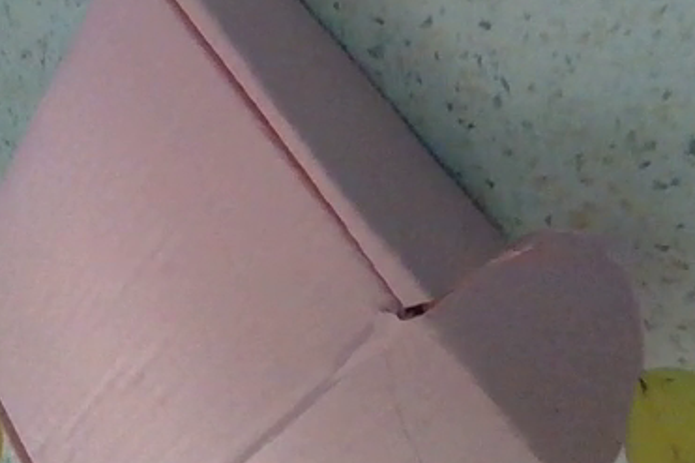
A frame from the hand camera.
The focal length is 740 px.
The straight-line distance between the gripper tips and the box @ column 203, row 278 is 6.9 centimeters.
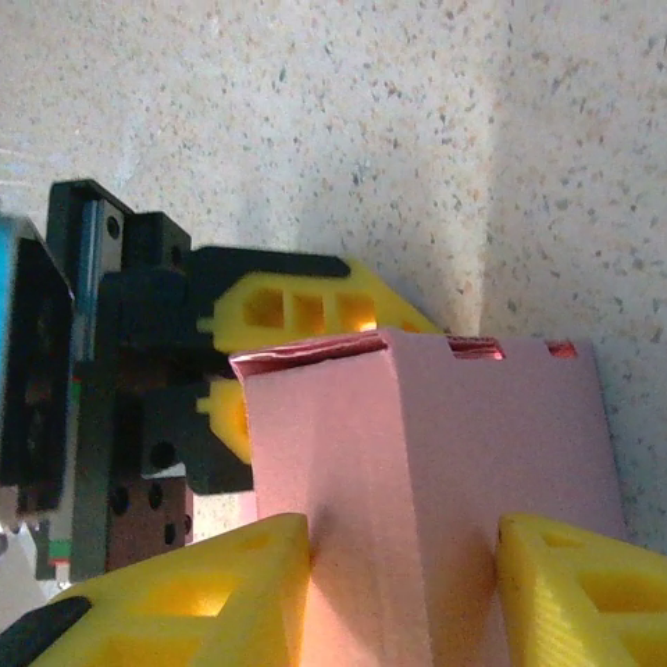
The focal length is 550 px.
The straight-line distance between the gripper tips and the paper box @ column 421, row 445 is 1.9 centimeters.
